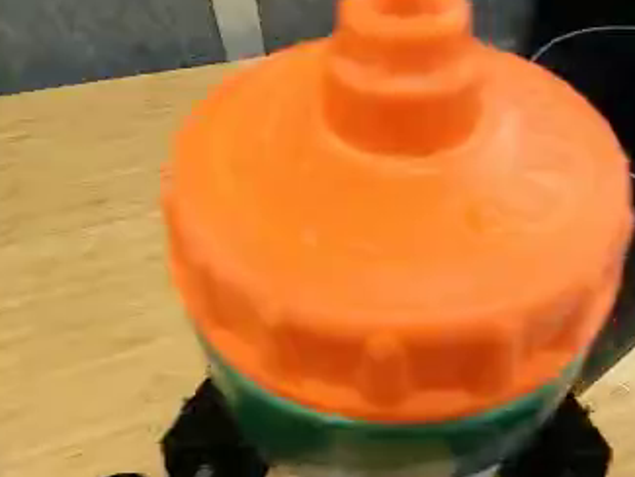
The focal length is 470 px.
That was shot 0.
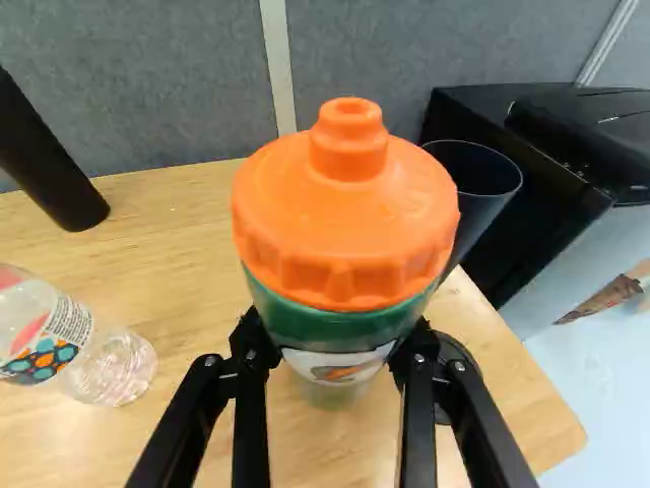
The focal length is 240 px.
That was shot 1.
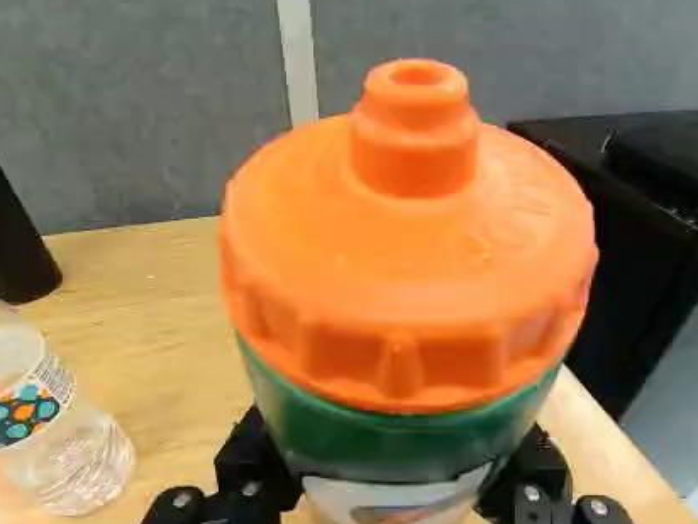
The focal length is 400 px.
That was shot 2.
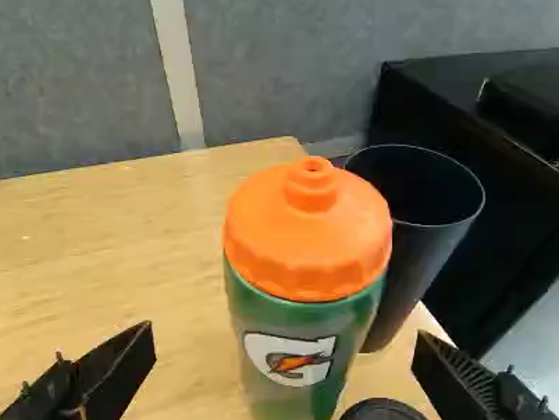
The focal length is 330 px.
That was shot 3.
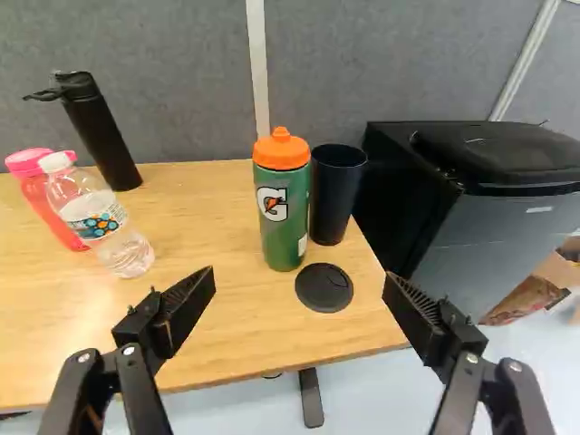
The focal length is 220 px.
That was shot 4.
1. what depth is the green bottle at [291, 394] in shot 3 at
roughly 0.165m
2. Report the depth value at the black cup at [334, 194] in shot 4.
roughly 0.323m
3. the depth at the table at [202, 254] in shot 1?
roughly 0.338m
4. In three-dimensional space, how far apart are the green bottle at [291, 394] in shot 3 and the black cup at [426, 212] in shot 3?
roughly 0.168m
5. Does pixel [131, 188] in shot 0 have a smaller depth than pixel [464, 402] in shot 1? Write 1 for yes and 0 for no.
0
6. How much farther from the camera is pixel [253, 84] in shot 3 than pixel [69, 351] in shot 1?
0.412m
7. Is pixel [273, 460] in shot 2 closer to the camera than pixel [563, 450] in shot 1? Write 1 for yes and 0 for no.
1
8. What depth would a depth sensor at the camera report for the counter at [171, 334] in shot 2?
roughly 0.421m
